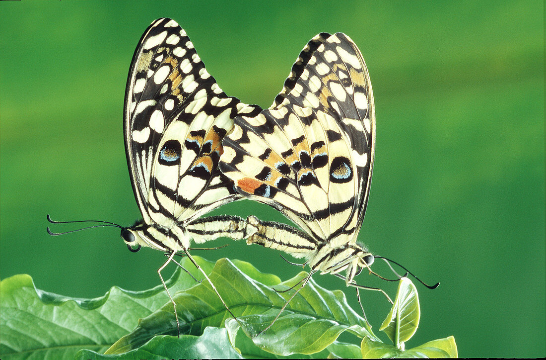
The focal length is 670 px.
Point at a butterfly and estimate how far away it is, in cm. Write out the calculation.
Position in the image: (176, 147)
Edge pixels: (165, 18), (178, 331)
Apparent size = sqrt((178 - 165)**2 + (331 - 18)**2) = 313 px
Real size ~ 6.9 cm
Depth = focal length * real size / apparent size = 670 * 6.9 / 313 = 14.8 cm
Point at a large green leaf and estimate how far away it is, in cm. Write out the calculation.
Position in the image: (255, 314)
Edge pixels: (109, 348), (365, 322)
Apparent size = sqrt((365 - 109)**2 + (348 - 322)**2) = 257 px
Real size ~ 5.2 cm
Depth = focal length * real size / apparent size = 670 * 5.2 / 257 = 13.6 cm
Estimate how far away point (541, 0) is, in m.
0.176
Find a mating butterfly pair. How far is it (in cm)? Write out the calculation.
Position in the image: (250, 153)
Edge pixels: (124, 123), (369, 180)
Apparent size = sqrt((369 - 124)**2 + (180 - 123)**2) = 252 px
Real size ~ 5.4 cm
Depth = focal length * real size / apparent size = 670 * 5.4 / 252 = 14.4 cm
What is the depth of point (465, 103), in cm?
18.3
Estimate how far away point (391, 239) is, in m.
0.187
